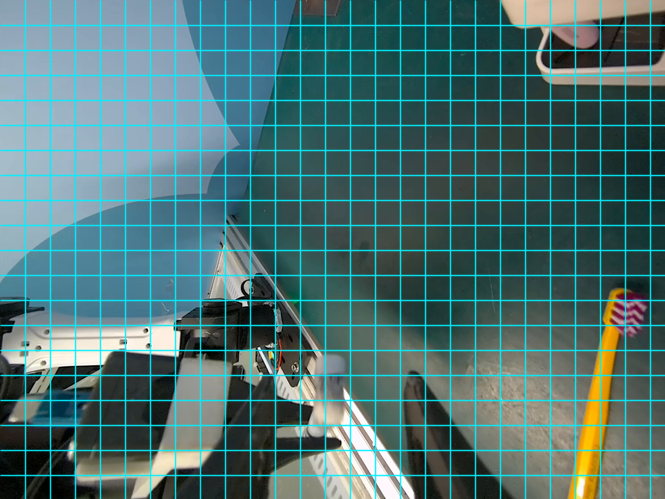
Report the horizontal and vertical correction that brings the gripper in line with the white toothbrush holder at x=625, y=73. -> 18.7 centimetres to the right; 9.4 centimetres up
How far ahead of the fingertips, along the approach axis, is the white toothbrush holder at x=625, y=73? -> 14.3 centimetres
